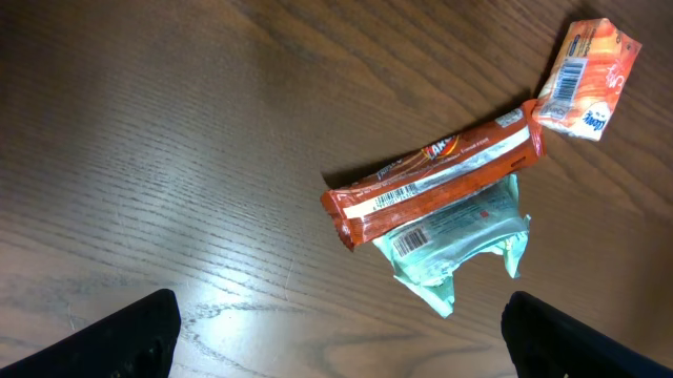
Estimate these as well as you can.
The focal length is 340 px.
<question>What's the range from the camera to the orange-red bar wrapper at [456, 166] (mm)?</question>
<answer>It's 245 millimetres away.</answer>
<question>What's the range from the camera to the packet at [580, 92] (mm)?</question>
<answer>It's 232 millimetres away.</answer>
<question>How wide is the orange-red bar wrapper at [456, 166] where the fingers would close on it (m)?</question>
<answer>That'd be about 0.044 metres.</answer>
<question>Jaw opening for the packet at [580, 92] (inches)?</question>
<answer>Around 2.0 inches across.</answer>
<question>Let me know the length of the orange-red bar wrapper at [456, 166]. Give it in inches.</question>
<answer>It comes to about 6.7 inches.</answer>
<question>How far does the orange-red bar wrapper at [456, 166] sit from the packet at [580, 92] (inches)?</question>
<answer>My estimate is 3.8 inches.</answer>
